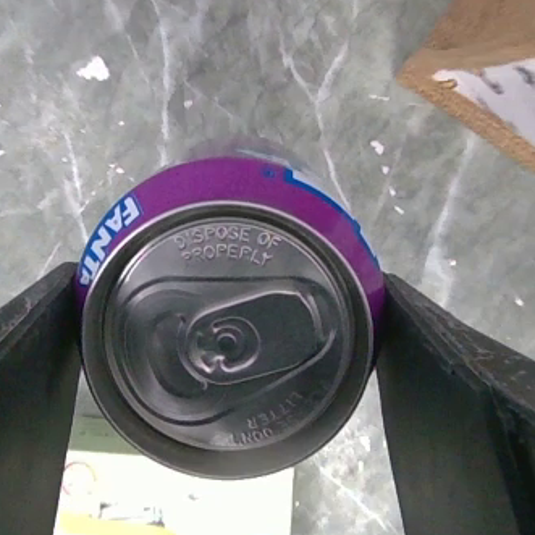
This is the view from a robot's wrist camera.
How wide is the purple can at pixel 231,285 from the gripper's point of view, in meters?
I'd put it at 0.060 m.
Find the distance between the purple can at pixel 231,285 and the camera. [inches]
It's roughly 4.6 in from the lens.
